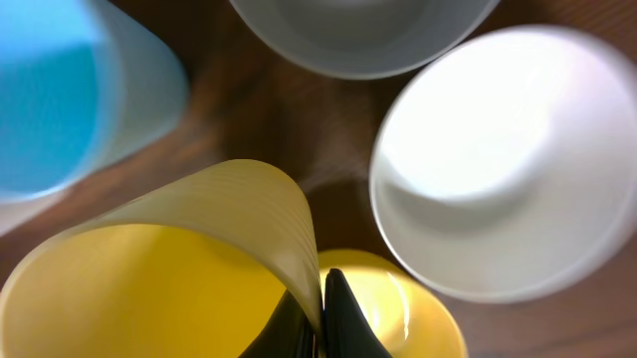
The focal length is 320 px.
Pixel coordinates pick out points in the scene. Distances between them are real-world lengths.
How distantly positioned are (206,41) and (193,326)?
13.8cm

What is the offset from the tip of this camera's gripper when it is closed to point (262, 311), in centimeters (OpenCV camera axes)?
(-2.3, 2.4, 4.7)

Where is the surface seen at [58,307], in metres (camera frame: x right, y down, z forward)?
(-0.076, 0.038, 0.094)

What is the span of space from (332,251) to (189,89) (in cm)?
12.3

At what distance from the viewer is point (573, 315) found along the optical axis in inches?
8.16

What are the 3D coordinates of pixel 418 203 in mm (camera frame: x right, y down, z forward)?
(60, 15, 189)

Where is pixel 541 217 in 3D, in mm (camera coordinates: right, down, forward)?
(122, 21, 173)

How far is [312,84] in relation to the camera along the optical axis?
17.5 cm

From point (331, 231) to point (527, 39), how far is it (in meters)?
0.133

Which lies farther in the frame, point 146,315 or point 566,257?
point 566,257

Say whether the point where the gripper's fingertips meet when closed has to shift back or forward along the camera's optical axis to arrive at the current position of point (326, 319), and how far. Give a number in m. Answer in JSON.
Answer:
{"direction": "back", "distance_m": 0.020}

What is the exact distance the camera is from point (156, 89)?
0.424ft

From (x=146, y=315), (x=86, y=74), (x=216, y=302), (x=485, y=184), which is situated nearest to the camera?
(x=146, y=315)

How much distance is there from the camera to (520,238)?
0.577 ft

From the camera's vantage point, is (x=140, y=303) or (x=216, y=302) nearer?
(x=140, y=303)

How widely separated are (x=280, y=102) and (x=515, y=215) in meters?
0.148

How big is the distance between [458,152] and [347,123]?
65 millimetres

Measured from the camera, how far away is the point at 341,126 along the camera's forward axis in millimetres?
180

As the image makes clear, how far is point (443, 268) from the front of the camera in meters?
0.165

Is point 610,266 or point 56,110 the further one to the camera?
point 610,266

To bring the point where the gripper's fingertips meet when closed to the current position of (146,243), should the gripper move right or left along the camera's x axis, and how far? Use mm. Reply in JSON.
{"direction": "left", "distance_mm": 66}

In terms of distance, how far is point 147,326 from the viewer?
11.7 cm

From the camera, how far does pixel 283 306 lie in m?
0.073

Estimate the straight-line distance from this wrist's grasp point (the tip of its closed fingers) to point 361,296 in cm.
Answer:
11.8

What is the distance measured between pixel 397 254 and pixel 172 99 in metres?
0.127

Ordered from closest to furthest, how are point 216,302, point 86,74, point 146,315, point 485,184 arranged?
point 146,315
point 216,302
point 86,74
point 485,184

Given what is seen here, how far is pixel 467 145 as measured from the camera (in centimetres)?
18.1
